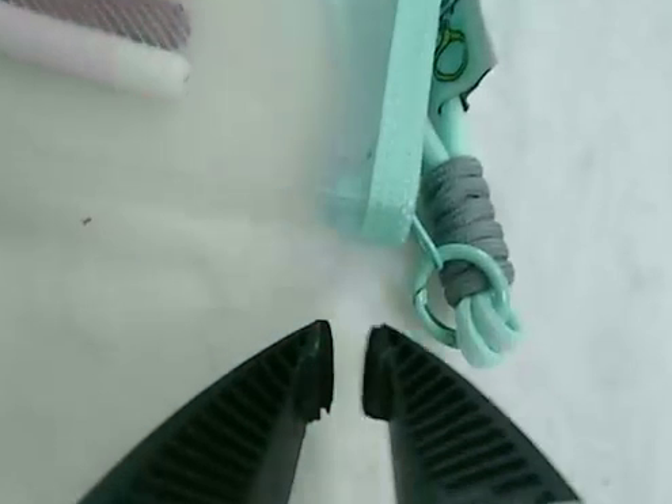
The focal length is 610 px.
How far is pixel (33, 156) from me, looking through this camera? 15.4 cm
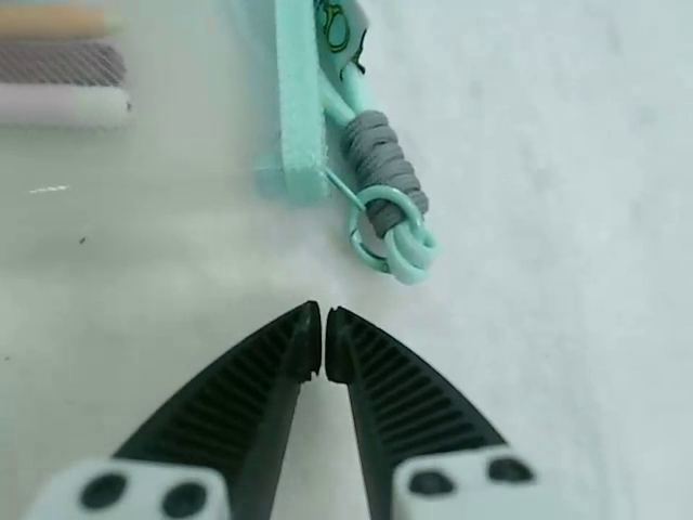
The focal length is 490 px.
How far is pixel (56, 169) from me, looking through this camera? 14.9 cm
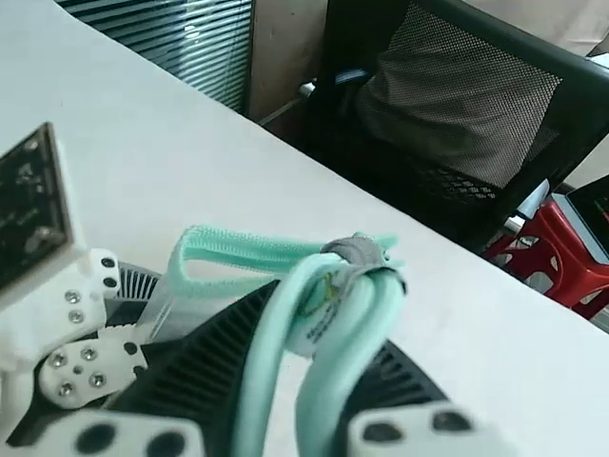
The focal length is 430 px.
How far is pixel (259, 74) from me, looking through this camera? 127.2 cm
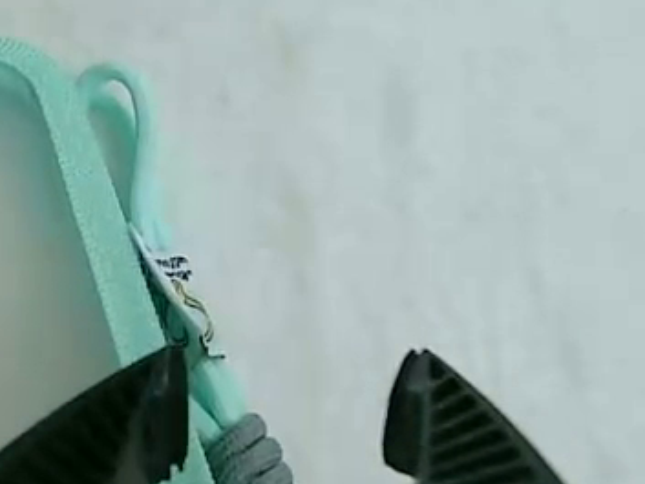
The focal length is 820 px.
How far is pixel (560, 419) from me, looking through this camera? 20.7 cm
